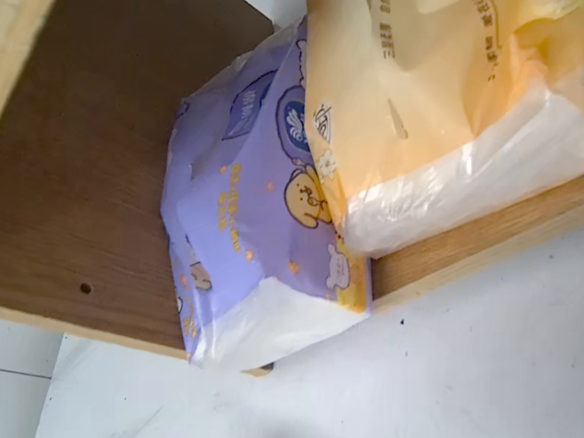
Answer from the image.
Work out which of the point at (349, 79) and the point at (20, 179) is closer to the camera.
the point at (349, 79)
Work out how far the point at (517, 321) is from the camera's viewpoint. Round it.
about 18 cm
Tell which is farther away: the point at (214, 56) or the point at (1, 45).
the point at (214, 56)
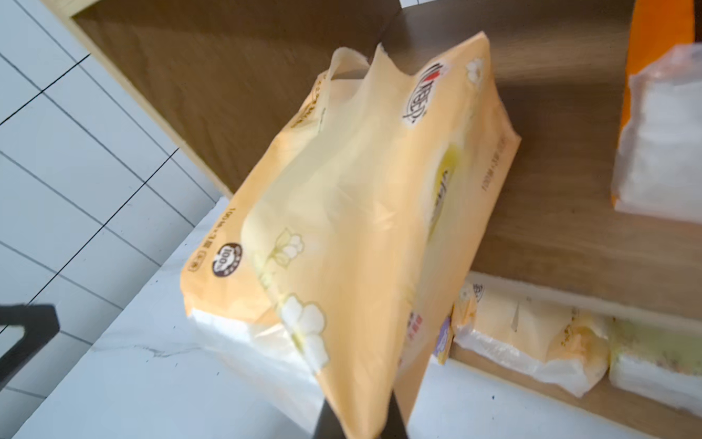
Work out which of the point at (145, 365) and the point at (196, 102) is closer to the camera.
the point at (196, 102)
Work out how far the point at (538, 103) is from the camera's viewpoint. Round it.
about 20 cm
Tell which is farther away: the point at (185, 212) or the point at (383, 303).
the point at (185, 212)
